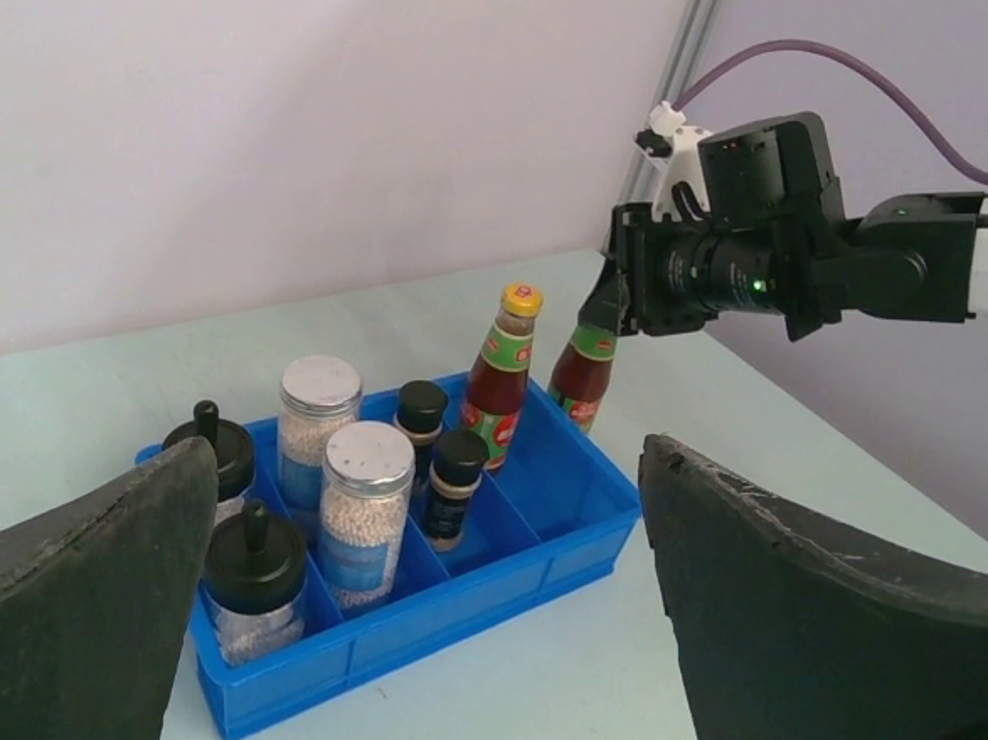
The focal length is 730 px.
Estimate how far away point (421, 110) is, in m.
0.797
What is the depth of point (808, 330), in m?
0.440
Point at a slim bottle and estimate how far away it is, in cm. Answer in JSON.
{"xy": [497, 385], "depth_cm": 60.1}
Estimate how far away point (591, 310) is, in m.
0.607
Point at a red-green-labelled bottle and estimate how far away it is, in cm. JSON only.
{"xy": [586, 360], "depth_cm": 63.7}
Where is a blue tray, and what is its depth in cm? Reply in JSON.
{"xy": [552, 515], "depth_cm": 64.6}
